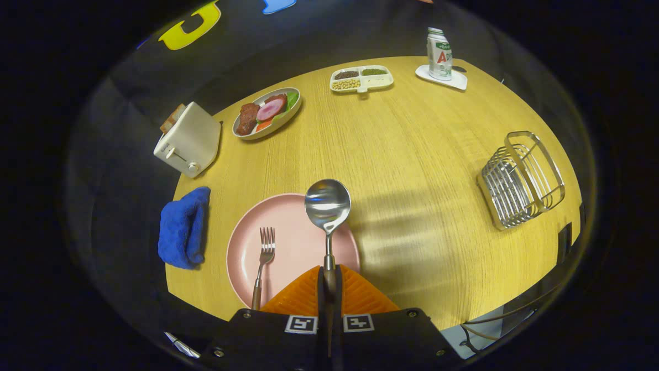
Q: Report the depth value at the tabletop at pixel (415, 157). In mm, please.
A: 250 millimetres.
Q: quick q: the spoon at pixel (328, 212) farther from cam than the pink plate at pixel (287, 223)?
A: No.
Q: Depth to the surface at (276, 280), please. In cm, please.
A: 20.7 centimetres.
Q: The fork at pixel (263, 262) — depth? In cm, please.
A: 21.9 centimetres.
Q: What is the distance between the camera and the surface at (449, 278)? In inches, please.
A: 5.8 inches.
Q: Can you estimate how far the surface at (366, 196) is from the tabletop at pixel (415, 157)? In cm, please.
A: 10.7 centimetres.
